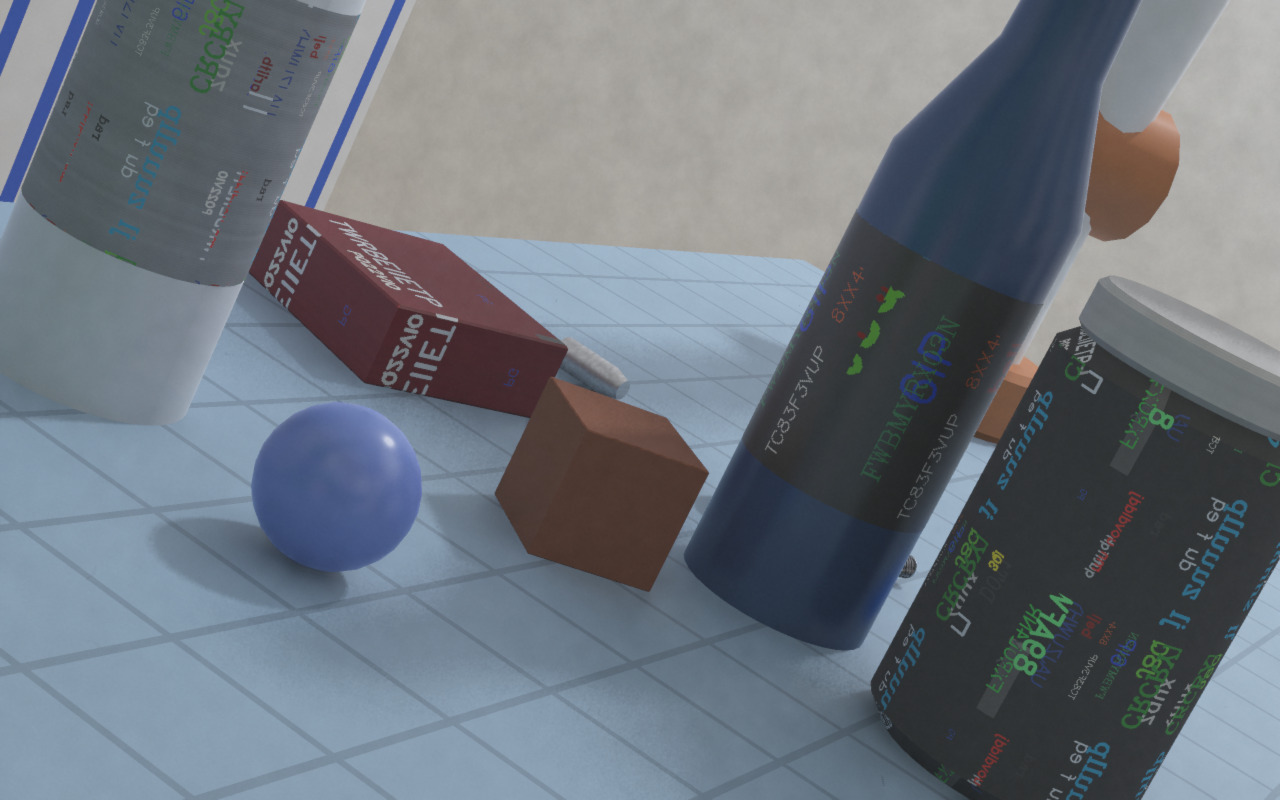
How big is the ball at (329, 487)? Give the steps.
True span ≈ 3.9 cm
Opposite edges: (251, 487), (421, 487)
Span in the image = 421 − 251 = 170 px
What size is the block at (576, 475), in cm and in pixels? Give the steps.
True span ≈ 5.3 cm
Opposite edges: (516, 447), (682, 526)
Span in the image = √((682 − 516)² + (526 − 447)²) = 184 px
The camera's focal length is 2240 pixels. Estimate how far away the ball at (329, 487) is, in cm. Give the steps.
Distance = focal length × true span ÷ span in the image = 2240 × 3.9 ÷ 170 = 51.4 cm
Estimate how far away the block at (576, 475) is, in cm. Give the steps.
Distance = focal length × true span ÷ span in the image = 2240 × 5.3 ÷ 184 = 64.5 cm
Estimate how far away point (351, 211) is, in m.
3.44
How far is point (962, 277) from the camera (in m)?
0.62
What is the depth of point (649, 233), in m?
3.21
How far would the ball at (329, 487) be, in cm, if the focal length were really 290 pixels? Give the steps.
Distance = focal length × true span ÷ span in the image = 290 × 3.9 ÷ 170 = 6.7 cm
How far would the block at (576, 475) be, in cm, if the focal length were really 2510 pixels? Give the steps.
Distance = focal length × true span ÷ span in the image = 2510 × 5.3 ÷ 184 = 72.3 cm
